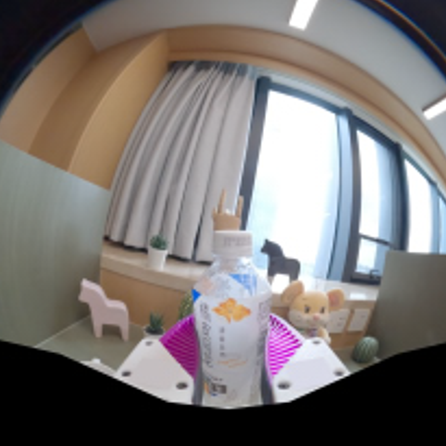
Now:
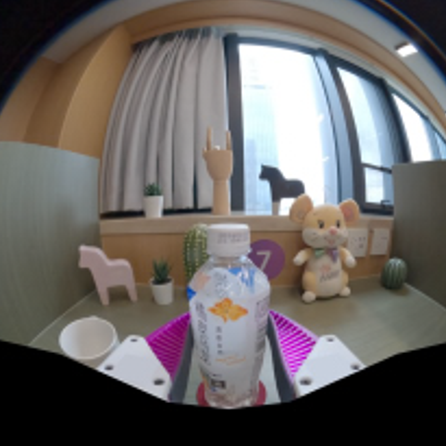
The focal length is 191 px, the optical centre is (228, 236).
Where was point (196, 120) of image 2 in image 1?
[212, 171]
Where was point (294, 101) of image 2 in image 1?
[308, 163]
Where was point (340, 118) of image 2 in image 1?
[348, 186]
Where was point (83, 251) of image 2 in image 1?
[85, 286]
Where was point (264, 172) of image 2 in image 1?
[266, 246]
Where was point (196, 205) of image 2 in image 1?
[195, 257]
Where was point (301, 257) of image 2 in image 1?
hidden
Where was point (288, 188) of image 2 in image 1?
[285, 265]
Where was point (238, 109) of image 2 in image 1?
[253, 165]
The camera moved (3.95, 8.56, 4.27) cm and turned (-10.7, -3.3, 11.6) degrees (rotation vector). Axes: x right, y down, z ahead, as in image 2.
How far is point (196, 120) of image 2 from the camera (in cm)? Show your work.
Same point in image 1: (212, 171)
Lens distortion: too large to triangulate
Depth ~ 73.9 cm
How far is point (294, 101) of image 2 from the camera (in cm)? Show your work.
Same point in image 1: (308, 163)
Lens distortion: too large to triangulate
Depth ~ 98.4 cm
